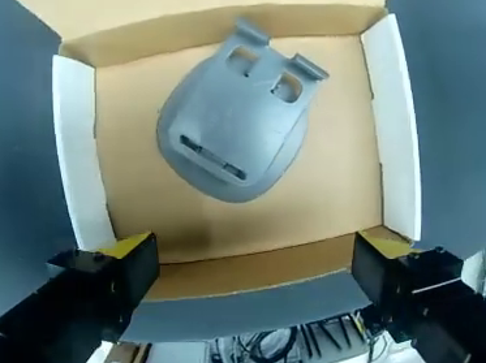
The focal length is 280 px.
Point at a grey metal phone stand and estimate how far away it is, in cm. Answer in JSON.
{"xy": [232, 126], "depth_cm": 16.1}
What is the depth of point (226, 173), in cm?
16.5
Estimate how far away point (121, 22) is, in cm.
12.5
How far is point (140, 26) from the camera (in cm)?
13.1
